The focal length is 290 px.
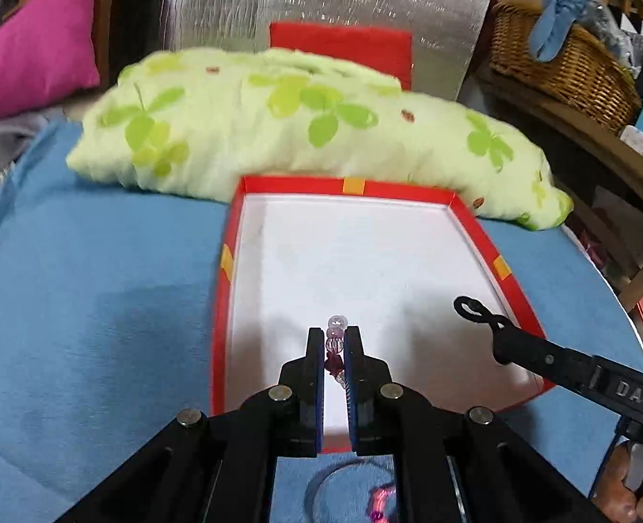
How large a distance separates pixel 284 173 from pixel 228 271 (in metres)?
0.142

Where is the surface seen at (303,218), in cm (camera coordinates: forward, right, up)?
(30.1, -1.9, 4.5)

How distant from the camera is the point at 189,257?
0.248 meters

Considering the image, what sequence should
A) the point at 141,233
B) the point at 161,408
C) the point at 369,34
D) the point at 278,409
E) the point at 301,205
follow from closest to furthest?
1. the point at 278,409
2. the point at 161,408
3. the point at 141,233
4. the point at 301,205
5. the point at 369,34

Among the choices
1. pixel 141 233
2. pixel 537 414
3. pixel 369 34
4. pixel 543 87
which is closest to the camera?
pixel 537 414

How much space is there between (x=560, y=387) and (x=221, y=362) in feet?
1.004

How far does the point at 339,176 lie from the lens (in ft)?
1.058

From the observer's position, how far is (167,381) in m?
0.166

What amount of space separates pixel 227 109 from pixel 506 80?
80.0cm

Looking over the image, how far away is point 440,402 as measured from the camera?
0.587 feet

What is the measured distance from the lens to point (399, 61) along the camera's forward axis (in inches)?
26.45

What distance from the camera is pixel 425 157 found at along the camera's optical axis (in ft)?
1.010

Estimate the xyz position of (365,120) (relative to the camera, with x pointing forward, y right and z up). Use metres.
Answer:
(0.284, 0.046, 0.151)

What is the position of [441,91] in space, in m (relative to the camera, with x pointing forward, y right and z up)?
(0.774, 0.388, 0.553)

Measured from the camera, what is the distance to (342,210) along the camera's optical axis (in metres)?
0.319

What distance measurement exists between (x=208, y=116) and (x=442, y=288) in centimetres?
29.2

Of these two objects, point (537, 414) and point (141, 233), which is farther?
point (141, 233)

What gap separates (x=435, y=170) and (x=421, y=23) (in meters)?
0.705

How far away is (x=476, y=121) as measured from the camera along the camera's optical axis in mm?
341

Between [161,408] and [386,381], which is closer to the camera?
[386,381]

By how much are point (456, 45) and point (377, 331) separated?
0.932m

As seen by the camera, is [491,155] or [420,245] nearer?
[420,245]

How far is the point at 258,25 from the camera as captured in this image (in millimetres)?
630
